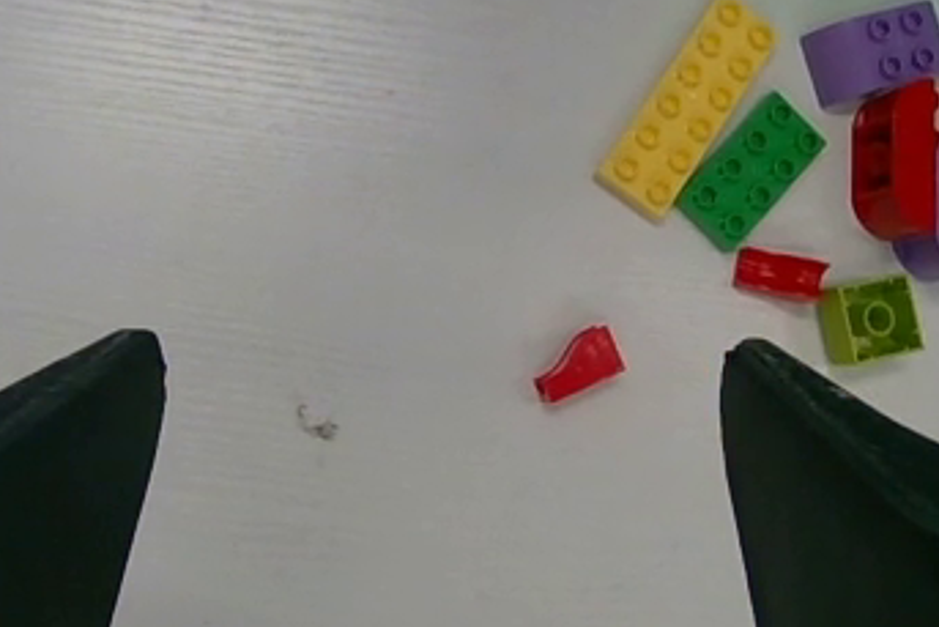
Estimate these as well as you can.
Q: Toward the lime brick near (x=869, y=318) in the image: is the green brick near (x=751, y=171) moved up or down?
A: down
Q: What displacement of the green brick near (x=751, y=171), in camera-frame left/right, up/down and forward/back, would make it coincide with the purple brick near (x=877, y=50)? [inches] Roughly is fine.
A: 2 right; 2 up; 0 forward
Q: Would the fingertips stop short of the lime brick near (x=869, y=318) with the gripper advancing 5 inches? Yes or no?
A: Yes
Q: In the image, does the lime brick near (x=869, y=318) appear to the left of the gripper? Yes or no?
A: No
